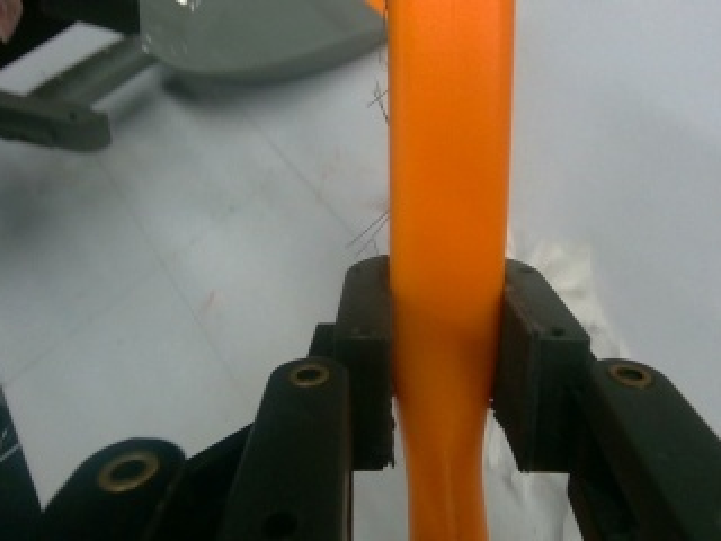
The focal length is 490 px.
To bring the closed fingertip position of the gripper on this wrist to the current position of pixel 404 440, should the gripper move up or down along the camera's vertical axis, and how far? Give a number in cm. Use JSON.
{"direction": "down", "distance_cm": 2.7}

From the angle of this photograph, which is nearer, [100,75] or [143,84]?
[100,75]

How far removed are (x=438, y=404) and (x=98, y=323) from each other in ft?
0.805

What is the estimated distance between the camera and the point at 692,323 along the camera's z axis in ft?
0.654

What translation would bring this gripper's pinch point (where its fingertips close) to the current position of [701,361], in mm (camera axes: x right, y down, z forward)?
(125, 32, 81)

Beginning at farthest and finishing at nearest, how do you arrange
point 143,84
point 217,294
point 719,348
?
point 143,84
point 217,294
point 719,348

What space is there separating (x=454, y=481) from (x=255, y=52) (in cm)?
31.4

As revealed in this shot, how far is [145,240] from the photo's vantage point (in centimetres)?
29.5

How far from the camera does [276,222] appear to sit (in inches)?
10.90

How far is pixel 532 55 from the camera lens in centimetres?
27.8

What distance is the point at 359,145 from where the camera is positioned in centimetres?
28.4

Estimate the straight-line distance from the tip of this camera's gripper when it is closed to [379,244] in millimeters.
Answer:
145

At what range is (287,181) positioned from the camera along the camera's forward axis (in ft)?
0.940

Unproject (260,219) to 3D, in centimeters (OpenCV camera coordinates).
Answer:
(-5.6, -2.9, 28.0)

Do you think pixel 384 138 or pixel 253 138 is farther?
pixel 253 138

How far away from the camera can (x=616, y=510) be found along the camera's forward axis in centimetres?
6.3

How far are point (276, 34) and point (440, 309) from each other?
0.307 metres

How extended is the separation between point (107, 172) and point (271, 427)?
1.031 feet

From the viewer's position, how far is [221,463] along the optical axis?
2.67 inches

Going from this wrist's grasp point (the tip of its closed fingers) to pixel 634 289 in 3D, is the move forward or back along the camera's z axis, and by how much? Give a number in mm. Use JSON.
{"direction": "forward", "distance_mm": 100}

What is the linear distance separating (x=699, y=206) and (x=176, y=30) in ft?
1.109

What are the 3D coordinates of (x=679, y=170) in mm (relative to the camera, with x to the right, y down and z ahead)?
(157, -49, 228)

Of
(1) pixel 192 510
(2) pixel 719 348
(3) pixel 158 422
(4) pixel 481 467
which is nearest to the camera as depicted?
(1) pixel 192 510

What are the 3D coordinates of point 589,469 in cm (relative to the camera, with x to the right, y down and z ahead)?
(3.4, 3.0, 7.1)

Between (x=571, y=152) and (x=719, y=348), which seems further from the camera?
(x=571, y=152)

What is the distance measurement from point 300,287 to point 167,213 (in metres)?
0.103

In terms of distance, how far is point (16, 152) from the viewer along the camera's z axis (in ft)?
1.150
